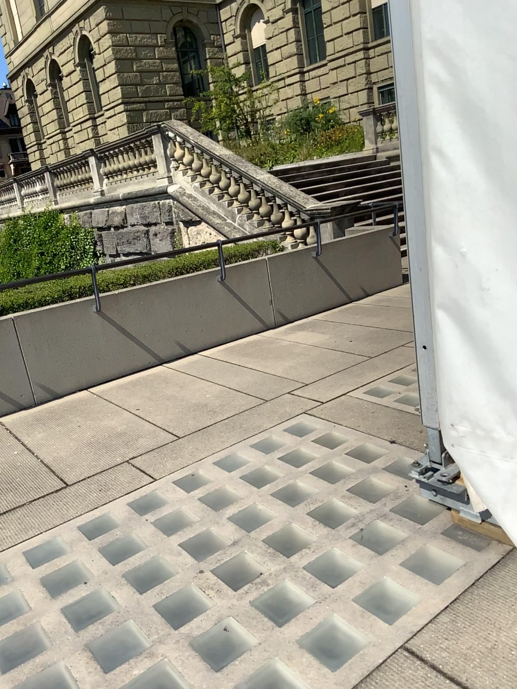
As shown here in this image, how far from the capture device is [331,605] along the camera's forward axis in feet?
6.77

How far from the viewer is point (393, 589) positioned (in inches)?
83.0

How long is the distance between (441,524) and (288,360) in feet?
8.69

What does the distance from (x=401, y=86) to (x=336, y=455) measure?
189cm

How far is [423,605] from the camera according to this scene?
2004mm

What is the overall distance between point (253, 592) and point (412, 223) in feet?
5.06

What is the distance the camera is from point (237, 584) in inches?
88.6

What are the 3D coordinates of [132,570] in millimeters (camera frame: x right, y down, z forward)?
(-529, 986, 2412)

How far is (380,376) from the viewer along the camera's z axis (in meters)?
4.20

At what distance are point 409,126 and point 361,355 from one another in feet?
9.49

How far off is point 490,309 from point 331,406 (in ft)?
6.29

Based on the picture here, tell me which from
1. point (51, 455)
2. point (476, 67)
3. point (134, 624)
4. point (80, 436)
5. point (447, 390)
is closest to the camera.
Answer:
point (476, 67)

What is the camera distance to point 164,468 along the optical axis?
10.8 feet

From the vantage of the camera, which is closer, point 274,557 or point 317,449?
point 274,557

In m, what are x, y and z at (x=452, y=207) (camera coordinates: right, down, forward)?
(0.70, -0.47, 2.06)

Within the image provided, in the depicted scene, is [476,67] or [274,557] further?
[274,557]

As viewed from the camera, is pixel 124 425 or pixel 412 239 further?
pixel 124 425

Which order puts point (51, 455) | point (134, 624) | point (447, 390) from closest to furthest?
1. point (134, 624)
2. point (447, 390)
3. point (51, 455)

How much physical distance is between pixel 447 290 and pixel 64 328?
3.64 m

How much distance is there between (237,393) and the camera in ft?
14.3

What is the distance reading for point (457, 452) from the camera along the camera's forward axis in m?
2.32

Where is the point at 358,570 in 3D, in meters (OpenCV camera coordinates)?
(0.39, 0.91, 2.22)

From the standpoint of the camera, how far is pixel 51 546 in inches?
105
